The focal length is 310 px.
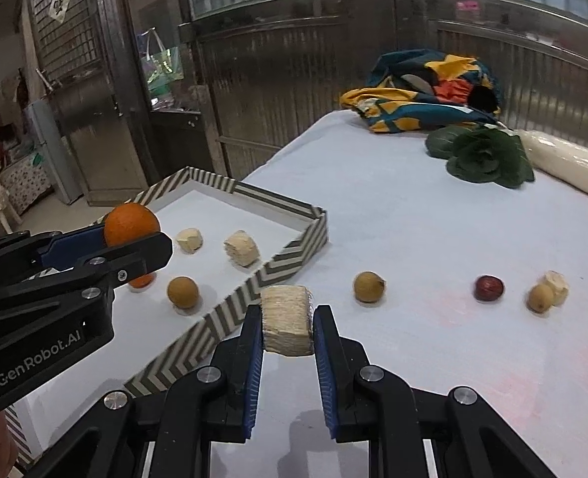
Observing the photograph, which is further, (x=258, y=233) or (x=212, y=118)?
(x=212, y=118)

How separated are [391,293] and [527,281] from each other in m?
0.142

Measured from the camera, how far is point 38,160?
2223 mm

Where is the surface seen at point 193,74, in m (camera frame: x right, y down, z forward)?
(-0.400, -0.667, 1.069)

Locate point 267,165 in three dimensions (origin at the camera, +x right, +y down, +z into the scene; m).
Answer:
(-0.042, -0.116, 0.477)

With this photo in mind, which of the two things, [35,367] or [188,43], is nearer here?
[35,367]

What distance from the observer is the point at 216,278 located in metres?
0.274

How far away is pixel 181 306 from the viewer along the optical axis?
23.8 cm

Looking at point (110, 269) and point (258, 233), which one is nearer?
point (110, 269)

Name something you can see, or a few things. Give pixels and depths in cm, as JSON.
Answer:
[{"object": "leafy greens", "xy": [487, 157], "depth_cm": 37.1}, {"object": "longan", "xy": [183, 291], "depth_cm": 23.6}, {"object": "red jujube", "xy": [488, 288], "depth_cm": 21.4}]

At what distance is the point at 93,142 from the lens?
1.751m

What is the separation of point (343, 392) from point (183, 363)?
153 millimetres

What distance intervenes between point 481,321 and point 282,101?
87.6 cm

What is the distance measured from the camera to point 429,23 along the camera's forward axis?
0.499 metres

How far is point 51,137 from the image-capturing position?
183.4cm

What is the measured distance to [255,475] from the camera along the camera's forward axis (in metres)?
0.142

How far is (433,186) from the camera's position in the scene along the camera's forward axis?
1.190 feet

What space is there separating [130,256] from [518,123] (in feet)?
2.424
